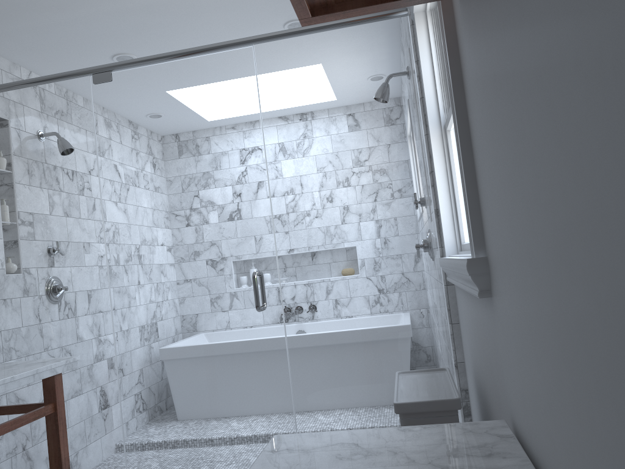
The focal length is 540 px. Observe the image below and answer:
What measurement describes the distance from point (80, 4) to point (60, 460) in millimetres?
2107

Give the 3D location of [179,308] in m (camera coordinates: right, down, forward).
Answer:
(-1.59, 0.89, 6.50)

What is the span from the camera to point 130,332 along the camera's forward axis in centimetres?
569

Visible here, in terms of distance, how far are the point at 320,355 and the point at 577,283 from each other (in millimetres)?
4907

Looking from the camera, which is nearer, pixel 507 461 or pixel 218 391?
pixel 507 461

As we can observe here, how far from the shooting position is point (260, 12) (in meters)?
2.92

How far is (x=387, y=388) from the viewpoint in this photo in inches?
212

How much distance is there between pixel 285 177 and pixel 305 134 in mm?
736

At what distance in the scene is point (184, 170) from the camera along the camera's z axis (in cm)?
729

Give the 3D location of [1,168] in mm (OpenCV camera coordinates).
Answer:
(-3402, -718, 5922)

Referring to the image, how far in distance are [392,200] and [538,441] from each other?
612 centimetres

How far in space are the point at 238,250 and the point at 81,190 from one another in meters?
1.92

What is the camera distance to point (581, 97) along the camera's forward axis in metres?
0.53

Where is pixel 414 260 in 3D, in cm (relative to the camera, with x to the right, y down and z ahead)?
(126, 32, 667)

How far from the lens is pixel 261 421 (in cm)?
505

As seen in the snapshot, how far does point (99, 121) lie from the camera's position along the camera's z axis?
6832 mm

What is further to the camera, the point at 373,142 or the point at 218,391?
the point at 373,142

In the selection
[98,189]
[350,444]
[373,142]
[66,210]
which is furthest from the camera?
[373,142]

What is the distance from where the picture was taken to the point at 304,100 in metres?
7.42

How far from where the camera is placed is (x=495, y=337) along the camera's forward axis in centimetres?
129

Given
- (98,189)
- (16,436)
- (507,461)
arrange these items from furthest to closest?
(98,189), (16,436), (507,461)

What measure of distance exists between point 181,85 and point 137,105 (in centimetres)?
69
